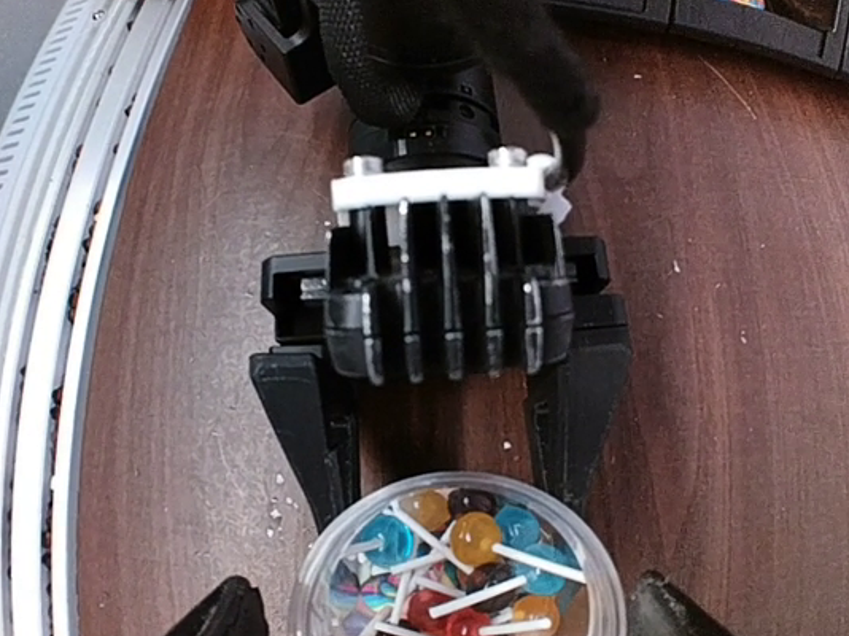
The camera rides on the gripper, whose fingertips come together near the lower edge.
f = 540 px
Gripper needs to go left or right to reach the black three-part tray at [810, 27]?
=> The black three-part tray at [810, 27]? right.
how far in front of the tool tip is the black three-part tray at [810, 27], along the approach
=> 22.9 cm more.
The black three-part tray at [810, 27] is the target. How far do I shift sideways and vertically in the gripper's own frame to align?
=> The gripper should go 22.7 cm to the right and 15.4 cm up.
